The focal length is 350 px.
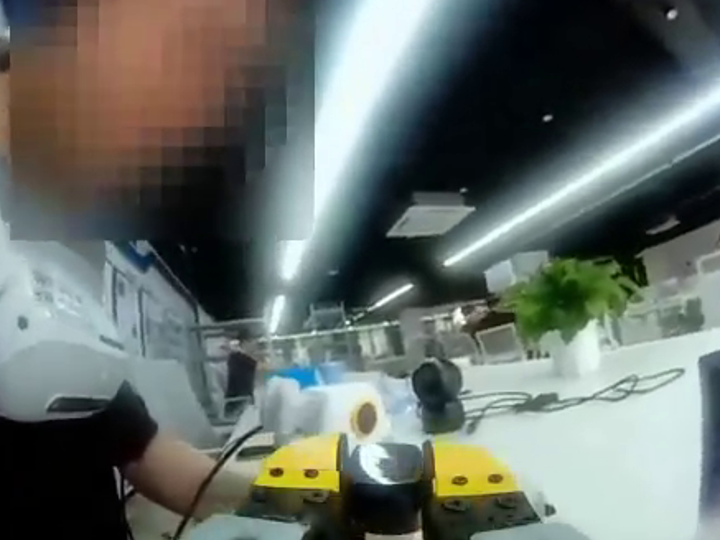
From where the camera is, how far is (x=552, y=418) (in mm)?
468

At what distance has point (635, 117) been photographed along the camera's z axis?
2505mm

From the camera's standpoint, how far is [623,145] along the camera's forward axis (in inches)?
114.91

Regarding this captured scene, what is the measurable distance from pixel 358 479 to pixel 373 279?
5868mm

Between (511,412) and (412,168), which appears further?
(412,168)

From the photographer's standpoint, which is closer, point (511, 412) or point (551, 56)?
point (511, 412)

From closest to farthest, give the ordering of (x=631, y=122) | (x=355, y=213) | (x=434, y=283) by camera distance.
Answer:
1. (x=631, y=122)
2. (x=355, y=213)
3. (x=434, y=283)

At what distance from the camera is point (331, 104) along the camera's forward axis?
2360 millimetres

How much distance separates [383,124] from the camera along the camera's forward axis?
9.404ft

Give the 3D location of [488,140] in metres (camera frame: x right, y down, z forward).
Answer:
(1.237, -1.283, 3.115)

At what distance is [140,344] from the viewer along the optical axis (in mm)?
3103

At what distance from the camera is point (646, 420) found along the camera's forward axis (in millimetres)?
301

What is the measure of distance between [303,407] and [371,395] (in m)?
0.05

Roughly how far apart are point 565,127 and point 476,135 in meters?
0.95

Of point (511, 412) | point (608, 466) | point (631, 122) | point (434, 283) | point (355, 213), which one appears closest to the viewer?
point (608, 466)

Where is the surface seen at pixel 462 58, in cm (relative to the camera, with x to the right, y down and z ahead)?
(70.3, -155.6, 214.3)

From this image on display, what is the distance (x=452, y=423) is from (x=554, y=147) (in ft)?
11.73

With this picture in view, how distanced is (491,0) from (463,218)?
10.326ft

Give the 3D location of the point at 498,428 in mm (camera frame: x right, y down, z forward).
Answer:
(226, 269, 511)

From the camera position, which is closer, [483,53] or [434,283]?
[483,53]

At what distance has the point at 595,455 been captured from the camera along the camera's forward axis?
10.99 inches

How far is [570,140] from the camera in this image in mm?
3028

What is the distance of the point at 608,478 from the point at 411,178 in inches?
147.92
